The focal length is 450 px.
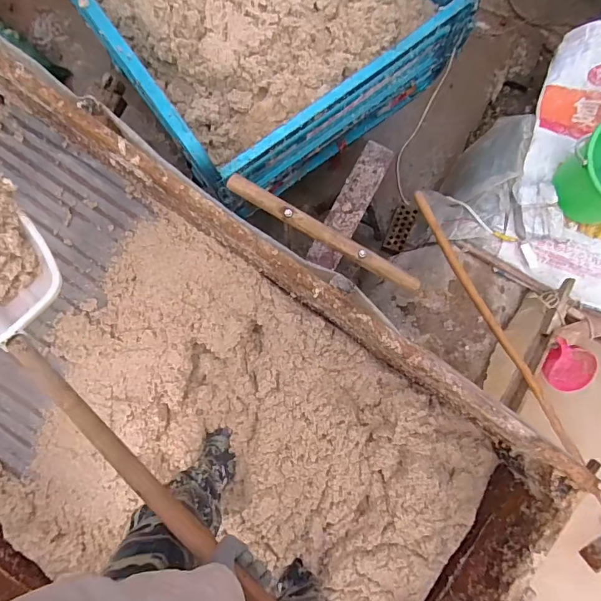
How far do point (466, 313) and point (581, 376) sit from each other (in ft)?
1.450

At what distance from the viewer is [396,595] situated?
43.74 inches

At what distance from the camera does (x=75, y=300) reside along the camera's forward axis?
130.5 centimetres

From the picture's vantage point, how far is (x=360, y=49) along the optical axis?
1.569 m

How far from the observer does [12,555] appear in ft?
3.690

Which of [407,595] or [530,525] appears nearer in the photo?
[530,525]

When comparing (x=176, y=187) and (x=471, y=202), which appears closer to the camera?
(x=176, y=187)

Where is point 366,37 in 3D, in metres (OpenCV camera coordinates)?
(0.227, -0.908, 1.554)

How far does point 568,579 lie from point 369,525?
1036 mm

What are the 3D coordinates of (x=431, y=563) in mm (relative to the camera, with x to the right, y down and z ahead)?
(320, 643, 1100)

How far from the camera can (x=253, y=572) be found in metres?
0.632

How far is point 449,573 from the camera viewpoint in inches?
43.62

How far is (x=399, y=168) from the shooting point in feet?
7.643

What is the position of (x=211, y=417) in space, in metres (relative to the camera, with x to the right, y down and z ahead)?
(-0.240, 0.316, 1.214)

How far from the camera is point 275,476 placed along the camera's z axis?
1135 millimetres

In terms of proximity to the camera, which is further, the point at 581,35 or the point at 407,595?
the point at 581,35

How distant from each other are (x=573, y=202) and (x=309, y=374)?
1077 millimetres

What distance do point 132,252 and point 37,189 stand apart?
37.2 centimetres

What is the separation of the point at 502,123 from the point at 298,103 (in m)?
0.794

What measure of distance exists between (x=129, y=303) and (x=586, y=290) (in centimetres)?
149.1

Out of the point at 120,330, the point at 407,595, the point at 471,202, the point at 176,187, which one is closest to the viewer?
the point at 176,187

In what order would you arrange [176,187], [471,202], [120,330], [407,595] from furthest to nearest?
[471,202], [120,330], [407,595], [176,187]

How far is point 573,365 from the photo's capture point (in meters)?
1.457
